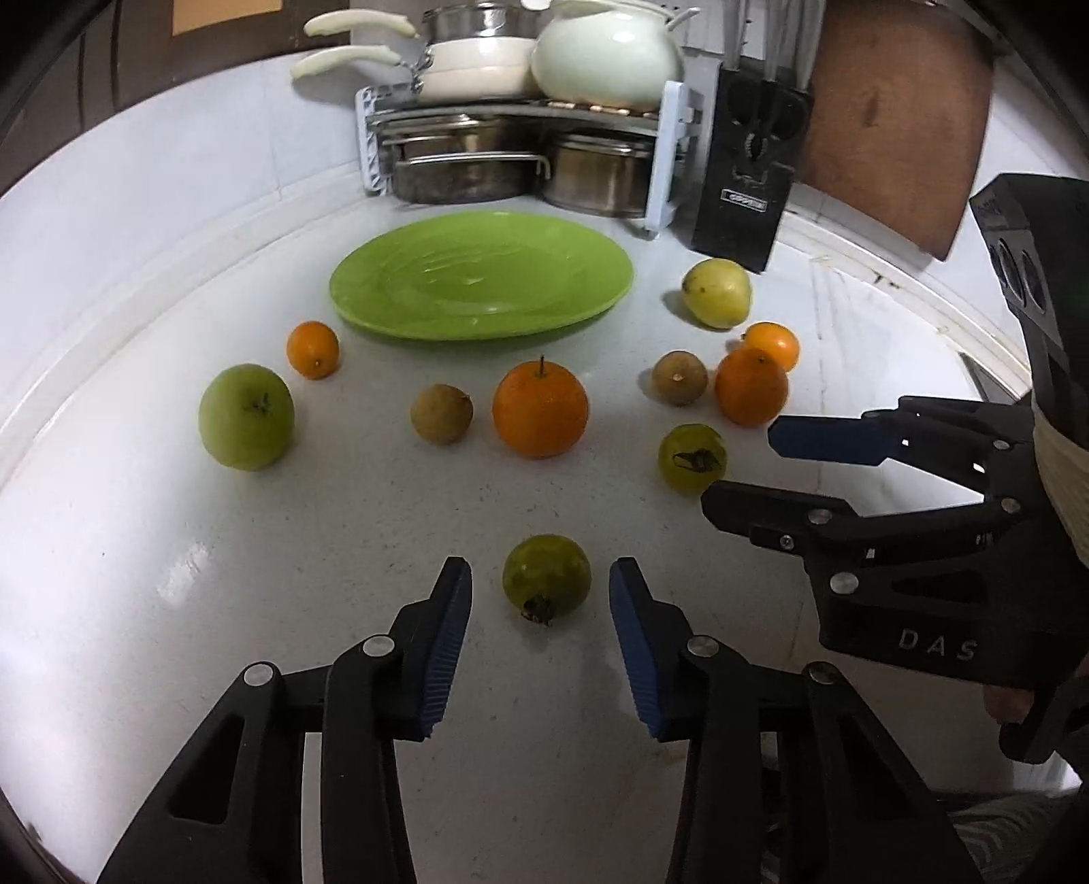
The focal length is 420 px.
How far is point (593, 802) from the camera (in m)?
0.099
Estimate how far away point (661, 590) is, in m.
0.147
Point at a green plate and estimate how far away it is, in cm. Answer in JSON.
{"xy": [584, 299], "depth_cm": 25.0}
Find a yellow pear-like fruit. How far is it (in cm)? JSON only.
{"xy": [717, 292], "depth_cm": 23.5}
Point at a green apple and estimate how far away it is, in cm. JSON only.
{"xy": [246, 417], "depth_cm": 14.7}
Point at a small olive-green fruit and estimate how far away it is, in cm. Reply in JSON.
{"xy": [546, 577], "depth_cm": 12.6}
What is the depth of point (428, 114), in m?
0.340
